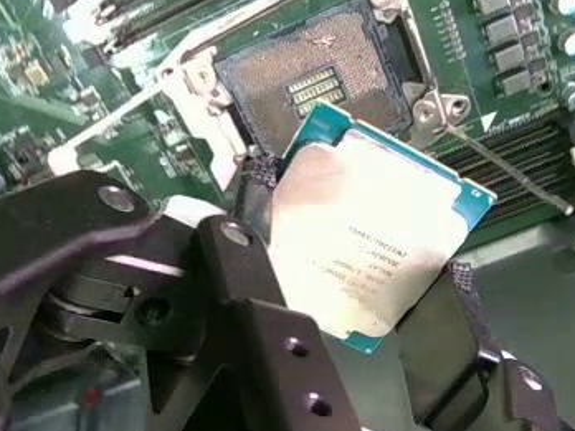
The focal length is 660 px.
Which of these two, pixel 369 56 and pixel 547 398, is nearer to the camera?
pixel 547 398

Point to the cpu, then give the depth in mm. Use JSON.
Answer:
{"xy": [372, 243], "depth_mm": 149}

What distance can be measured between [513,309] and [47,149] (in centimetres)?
19.3

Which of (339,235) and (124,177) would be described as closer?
(339,235)

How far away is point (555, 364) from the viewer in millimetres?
215

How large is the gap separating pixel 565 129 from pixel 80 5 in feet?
0.579

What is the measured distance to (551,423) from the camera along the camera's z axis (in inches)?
4.29

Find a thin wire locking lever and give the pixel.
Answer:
(509, 167)

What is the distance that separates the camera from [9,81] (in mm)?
252

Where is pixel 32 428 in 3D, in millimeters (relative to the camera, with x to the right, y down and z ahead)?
(-128, 106, 320)

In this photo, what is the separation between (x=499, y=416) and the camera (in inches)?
4.26

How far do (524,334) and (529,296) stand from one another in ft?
0.070

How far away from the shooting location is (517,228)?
0.275 m

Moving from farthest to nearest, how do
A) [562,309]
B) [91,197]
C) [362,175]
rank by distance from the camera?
[562,309]
[362,175]
[91,197]

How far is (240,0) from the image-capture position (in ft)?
0.768

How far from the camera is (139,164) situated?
26.7 centimetres

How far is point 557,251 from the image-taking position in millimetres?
265

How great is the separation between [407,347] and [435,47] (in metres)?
0.129

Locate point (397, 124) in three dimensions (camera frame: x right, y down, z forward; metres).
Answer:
(0.042, -0.034, 0.253)
